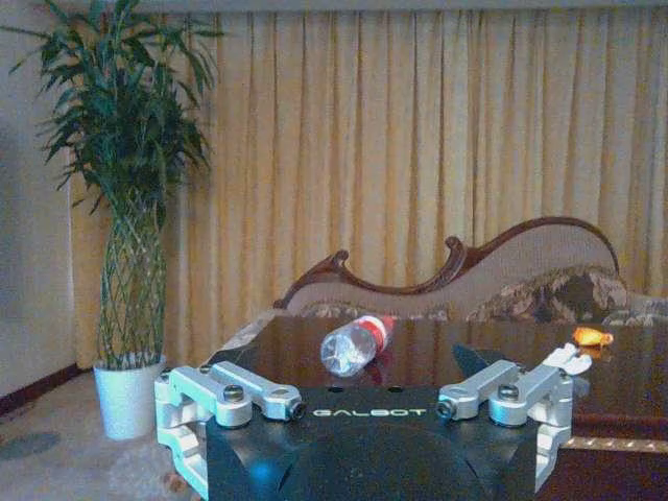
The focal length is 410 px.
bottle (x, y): (354, 343)
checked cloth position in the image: not in frame
